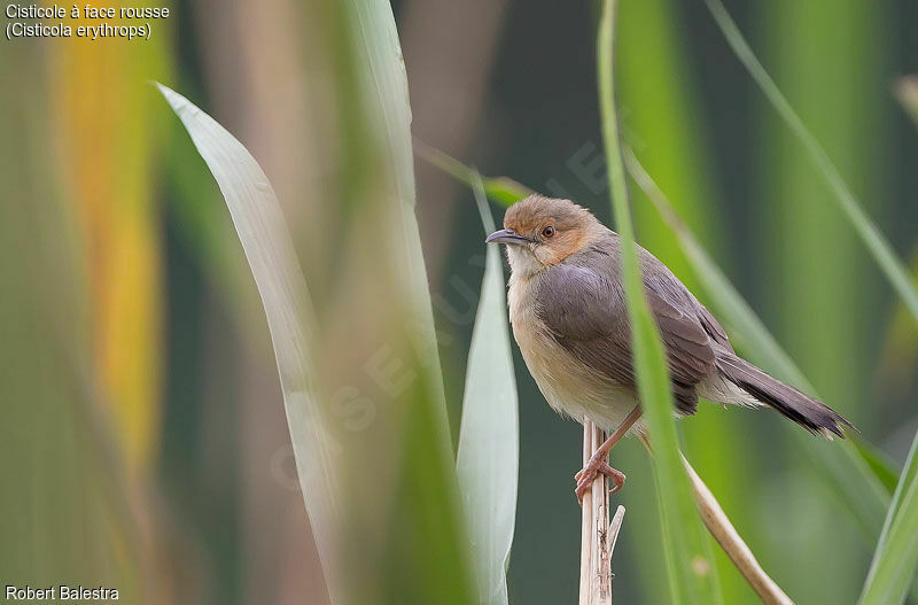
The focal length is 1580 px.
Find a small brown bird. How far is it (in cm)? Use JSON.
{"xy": [599, 333], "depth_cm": 44.5}
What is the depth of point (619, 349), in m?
0.44
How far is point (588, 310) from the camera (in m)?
0.45
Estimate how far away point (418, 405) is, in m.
0.24
